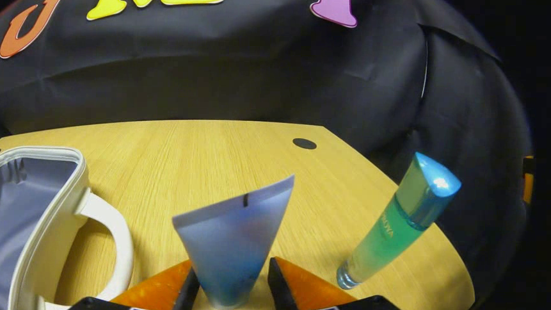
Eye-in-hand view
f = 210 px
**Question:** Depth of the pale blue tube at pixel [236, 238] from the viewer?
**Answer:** I'd estimate 6.6 centimeters.

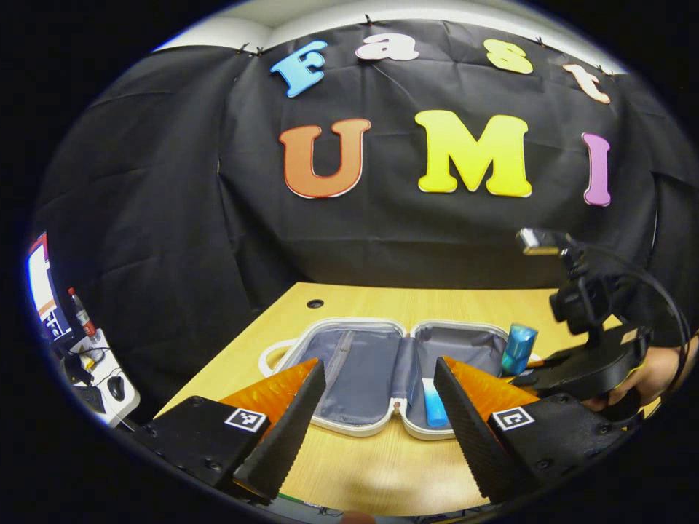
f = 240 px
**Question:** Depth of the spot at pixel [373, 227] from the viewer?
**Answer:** I'd estimate 65.6 centimeters.

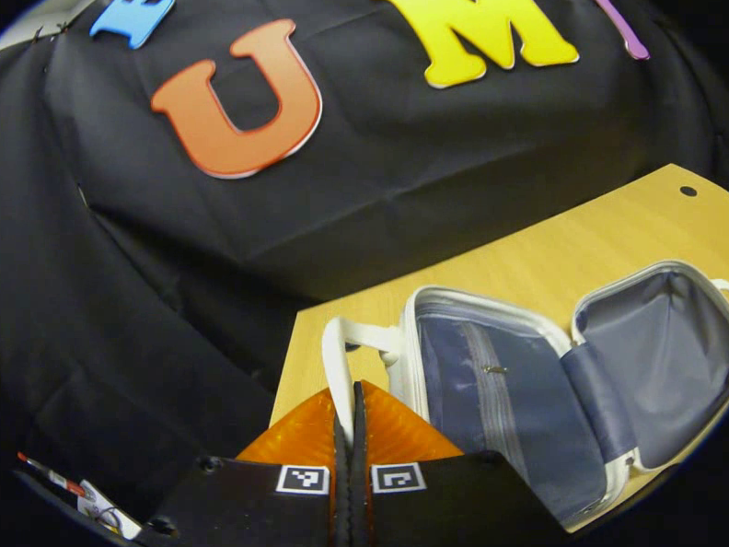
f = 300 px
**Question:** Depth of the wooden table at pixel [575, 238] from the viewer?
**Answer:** I'd estimate 43.7 centimeters.

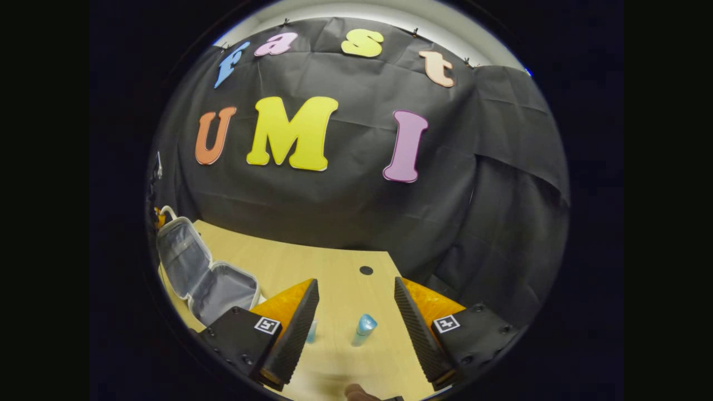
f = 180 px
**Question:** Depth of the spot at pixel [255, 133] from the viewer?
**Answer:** I'd estimate 56.1 centimeters.

